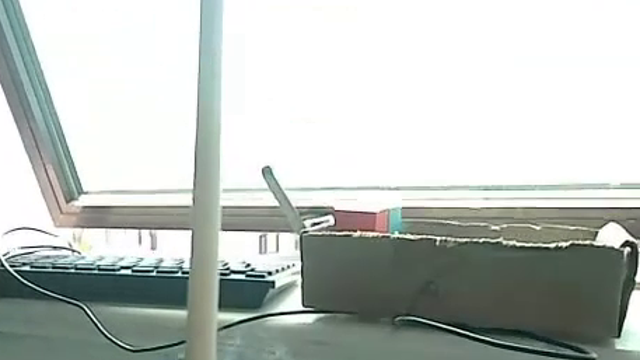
Edge to edge, the cardboard box spans 52 millimeters.
In the real scene, the cardboard box located at (468,280) and the keyboard located at (42,272) are separated by 307 millimeters, point to point.
